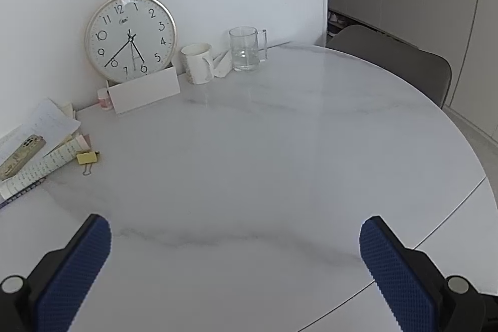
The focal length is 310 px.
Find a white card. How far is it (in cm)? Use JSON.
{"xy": [144, 92], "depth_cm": 81.1}
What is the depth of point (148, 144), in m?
0.705
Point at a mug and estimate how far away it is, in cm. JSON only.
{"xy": [198, 64], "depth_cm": 85.0}
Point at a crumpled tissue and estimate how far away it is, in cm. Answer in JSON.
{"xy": [222, 68], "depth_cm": 91.3}
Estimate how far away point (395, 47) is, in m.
0.874
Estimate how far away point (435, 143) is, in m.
0.618
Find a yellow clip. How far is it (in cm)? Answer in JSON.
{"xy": [87, 157], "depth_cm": 66.2}
